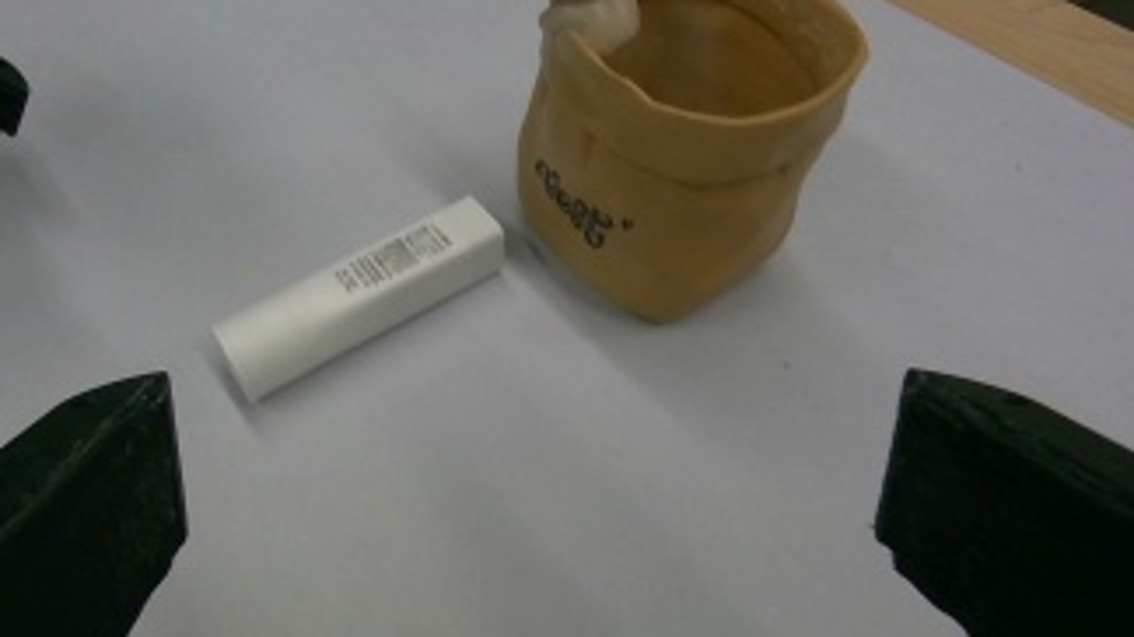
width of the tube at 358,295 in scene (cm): 2
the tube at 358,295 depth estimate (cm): 21
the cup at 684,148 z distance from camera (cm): 17
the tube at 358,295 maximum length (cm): 9
